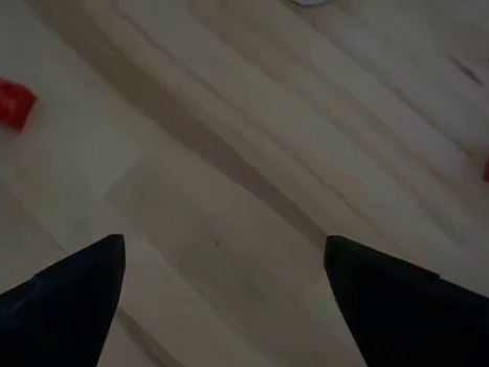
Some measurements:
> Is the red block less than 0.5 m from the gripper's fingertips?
Yes.
